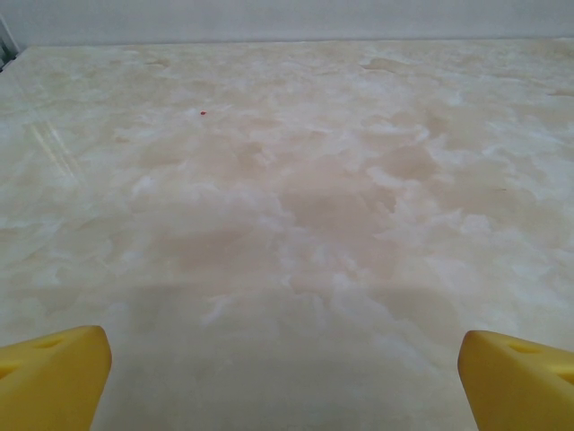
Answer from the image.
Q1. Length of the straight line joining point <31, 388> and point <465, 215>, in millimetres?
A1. Somewhere around 215 mm.

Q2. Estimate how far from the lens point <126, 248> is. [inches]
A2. Around 7.7 in.

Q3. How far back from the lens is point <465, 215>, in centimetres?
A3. The depth is 20.9 cm.

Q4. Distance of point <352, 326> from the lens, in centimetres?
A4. 16.4 cm, roughly.

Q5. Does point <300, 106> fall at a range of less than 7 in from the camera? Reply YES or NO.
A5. NO

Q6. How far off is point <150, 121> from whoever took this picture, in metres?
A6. It's about 0.276 m away.

